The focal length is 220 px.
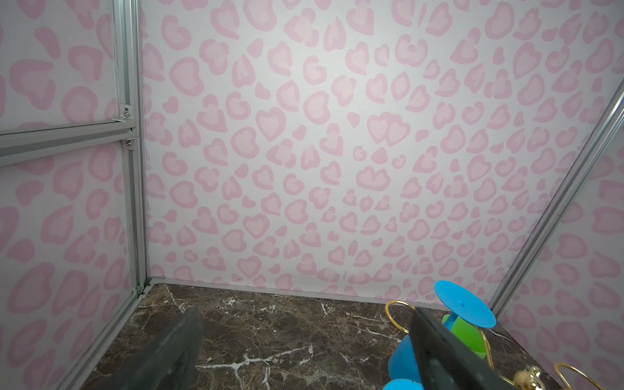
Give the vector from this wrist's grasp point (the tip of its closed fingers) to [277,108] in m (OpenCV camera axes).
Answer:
(-0.062, -0.247, 0.433)

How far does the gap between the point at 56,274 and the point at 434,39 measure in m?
0.891

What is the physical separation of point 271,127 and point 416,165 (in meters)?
0.412

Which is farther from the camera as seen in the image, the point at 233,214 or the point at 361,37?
the point at 233,214

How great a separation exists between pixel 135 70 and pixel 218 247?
17.01 inches

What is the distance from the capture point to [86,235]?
0.431 meters

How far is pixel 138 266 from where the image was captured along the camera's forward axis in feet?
1.935

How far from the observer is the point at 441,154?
2.004 feet

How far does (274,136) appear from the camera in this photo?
1.795 feet

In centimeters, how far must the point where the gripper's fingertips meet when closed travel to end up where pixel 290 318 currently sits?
56.2

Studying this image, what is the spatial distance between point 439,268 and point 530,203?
1.088ft

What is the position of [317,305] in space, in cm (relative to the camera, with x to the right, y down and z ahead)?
(4.2, 30.8, 64.9)

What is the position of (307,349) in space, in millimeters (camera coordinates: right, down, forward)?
(10, 347, 524)

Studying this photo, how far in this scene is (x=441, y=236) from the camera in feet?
2.291

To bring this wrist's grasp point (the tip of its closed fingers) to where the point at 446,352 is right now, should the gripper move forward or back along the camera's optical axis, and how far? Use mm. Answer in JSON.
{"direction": "back", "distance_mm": 24}

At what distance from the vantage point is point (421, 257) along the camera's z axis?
71.7 centimetres

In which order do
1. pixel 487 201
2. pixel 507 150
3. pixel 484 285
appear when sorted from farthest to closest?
pixel 484 285, pixel 487 201, pixel 507 150

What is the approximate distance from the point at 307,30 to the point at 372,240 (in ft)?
1.815

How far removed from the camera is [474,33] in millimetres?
522

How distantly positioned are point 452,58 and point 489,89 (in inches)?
5.30

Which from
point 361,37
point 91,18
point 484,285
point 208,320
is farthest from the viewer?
point 484,285

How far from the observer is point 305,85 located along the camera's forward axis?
51.9 cm

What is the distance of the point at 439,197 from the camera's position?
2.142 ft

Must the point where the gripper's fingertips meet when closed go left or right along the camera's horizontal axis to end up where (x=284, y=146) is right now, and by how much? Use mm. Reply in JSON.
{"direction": "left", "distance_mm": 48}

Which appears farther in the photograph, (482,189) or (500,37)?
(482,189)

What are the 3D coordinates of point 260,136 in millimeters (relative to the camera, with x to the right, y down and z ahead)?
(-107, -136, 544)

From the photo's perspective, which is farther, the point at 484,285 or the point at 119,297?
the point at 484,285
